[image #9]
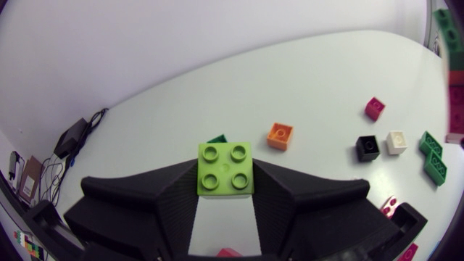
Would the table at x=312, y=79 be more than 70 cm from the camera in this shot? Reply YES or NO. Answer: NO
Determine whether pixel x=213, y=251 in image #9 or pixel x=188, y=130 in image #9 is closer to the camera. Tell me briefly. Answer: pixel x=213, y=251 in image #9
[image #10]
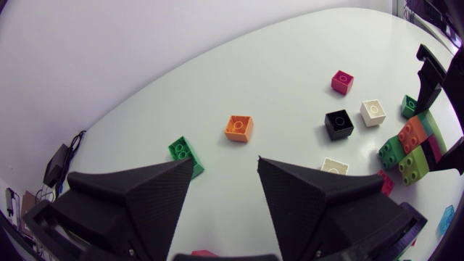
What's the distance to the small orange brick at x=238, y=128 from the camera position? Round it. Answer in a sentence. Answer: The small orange brick at x=238, y=128 sits about 24 cm away.
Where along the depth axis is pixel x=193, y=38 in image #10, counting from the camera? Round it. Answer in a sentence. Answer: The camera is 46 cm from pixel x=193, y=38 in image #10.
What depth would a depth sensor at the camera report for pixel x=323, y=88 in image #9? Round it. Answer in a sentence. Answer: Its depth is about 29 cm.
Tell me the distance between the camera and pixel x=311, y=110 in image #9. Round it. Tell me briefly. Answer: Somewhere near 26 cm.
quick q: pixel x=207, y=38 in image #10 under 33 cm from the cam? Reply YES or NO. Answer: NO
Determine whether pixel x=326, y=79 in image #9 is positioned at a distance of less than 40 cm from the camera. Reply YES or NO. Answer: YES
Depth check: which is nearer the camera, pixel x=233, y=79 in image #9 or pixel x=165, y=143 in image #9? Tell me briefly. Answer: Pixel x=165, y=143 in image #9.
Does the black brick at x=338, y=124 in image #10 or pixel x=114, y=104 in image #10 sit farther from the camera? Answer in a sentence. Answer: Pixel x=114, y=104 in image #10 is further.
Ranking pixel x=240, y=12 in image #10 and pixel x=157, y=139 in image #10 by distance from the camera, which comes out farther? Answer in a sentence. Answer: It would be pixel x=240, y=12 in image #10.
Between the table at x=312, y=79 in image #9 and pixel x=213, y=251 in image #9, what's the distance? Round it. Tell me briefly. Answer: Estimated: 36 cm.
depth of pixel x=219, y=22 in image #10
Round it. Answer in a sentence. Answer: I'd say 45 cm.
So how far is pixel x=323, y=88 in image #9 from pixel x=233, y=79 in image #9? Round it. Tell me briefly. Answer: Roughly 21 cm.
